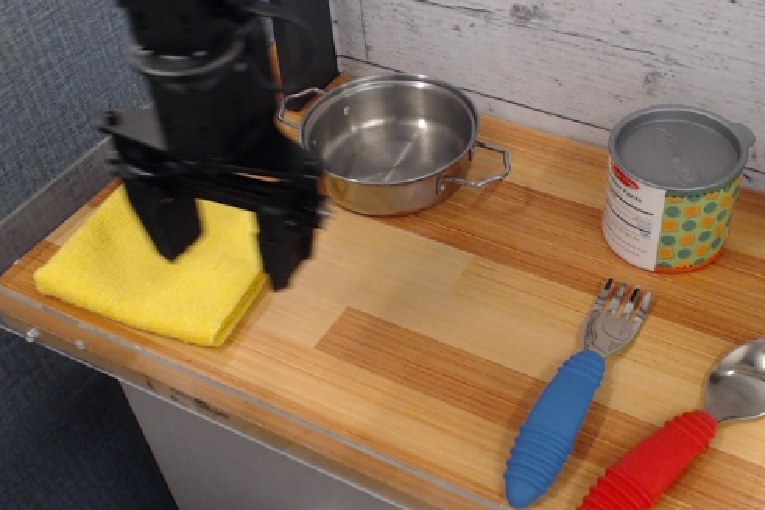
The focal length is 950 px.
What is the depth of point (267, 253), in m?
0.398
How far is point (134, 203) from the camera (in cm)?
40.6
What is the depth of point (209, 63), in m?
0.345
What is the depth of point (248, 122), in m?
0.385
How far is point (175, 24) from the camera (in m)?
0.336
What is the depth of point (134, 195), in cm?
40.2
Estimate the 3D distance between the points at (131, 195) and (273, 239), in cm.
6.7
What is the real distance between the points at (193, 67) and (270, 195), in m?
0.062
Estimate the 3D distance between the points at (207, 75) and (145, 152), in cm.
7.0
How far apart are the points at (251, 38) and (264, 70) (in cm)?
1.8
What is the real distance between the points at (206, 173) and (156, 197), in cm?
2.6
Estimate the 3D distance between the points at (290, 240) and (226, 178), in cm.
3.9
